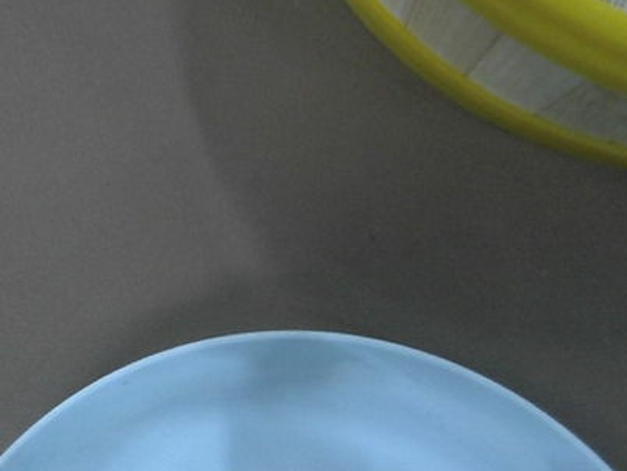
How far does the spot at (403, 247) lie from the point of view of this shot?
19.6 cm.
